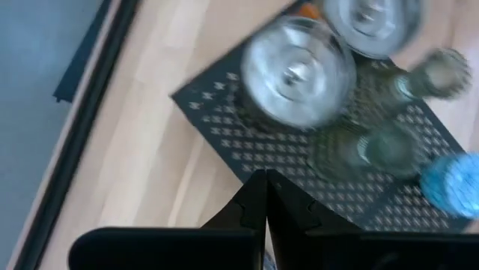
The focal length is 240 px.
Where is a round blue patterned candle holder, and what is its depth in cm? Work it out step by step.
Pixel: (450, 179)
Edges: (449, 155), (449, 212)
Size in the image = 212 - 155 = 57 px
Actual size ≈ 5.6 cm
Depth = focal length * actual size / size in the image = 240 * 5.6 / 57 = 23.6 cm
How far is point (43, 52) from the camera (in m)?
1.136
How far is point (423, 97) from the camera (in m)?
0.192
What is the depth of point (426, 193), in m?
0.252
